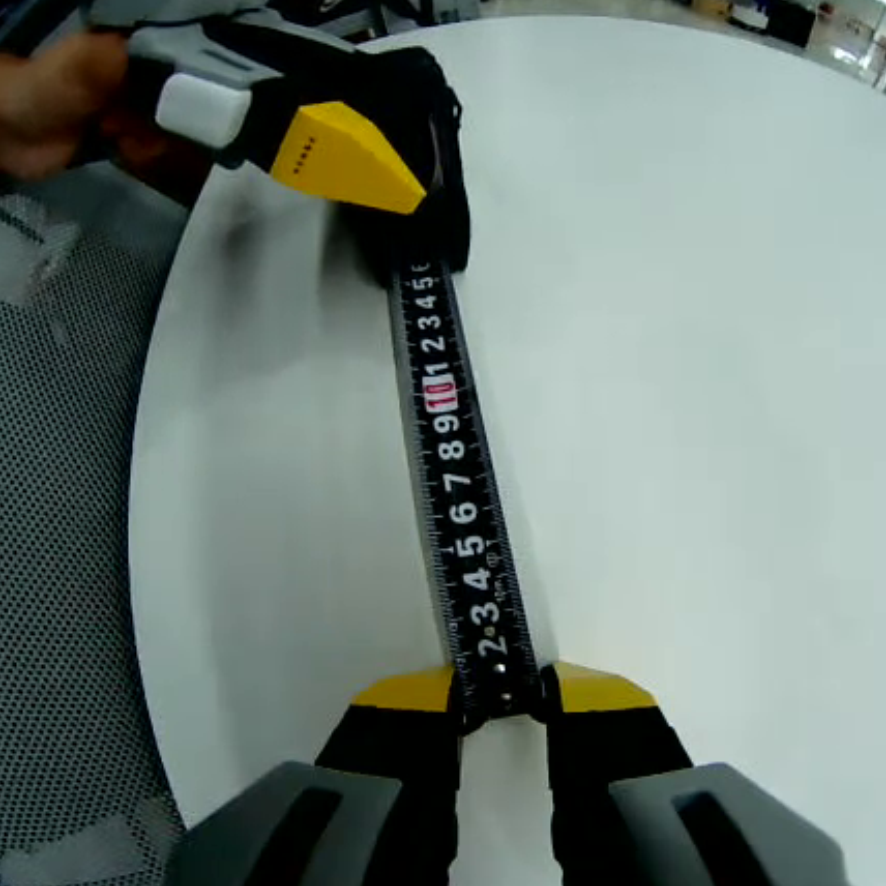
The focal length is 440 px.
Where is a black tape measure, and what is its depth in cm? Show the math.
Location: (468, 555)
Edges: (419, 502), (496, 485)
Size in pixels = √((496 − 419)² + (502 − 485)²) = 79 px
True size ≈ 2.3 cm
Depth = focal length × true size ÷ size in pixels = 440 × 2.3 ÷ 79 = 12.8 cm
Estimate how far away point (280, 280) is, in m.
0.179
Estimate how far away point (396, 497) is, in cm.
14.4
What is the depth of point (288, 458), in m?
0.151
